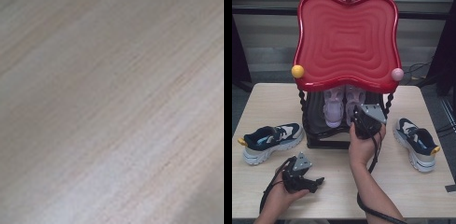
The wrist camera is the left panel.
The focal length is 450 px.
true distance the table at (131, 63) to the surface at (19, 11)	38 millimeters.
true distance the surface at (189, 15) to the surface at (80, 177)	65 millimeters.
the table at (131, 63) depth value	133 millimeters.
